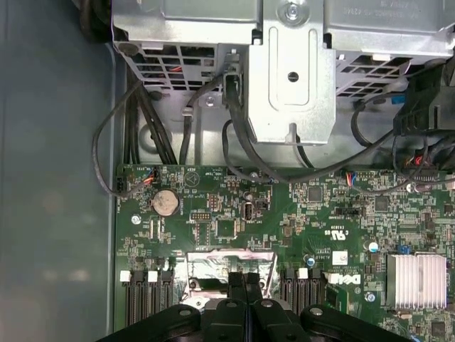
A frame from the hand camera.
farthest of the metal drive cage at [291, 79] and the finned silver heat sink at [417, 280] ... the finned silver heat sink
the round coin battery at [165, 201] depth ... 0.222 meters
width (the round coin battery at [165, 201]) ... 0.022 meters
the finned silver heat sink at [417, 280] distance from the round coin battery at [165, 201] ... 0.215 meters
